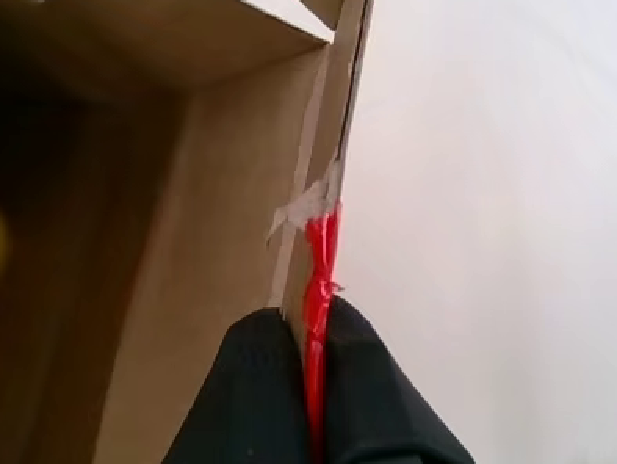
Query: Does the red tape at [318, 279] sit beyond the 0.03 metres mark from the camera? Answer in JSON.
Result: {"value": true}
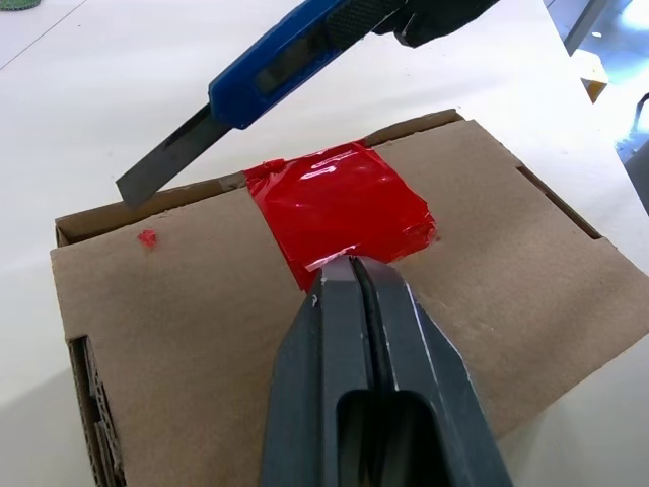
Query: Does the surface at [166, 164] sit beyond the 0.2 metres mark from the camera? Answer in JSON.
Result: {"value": false}
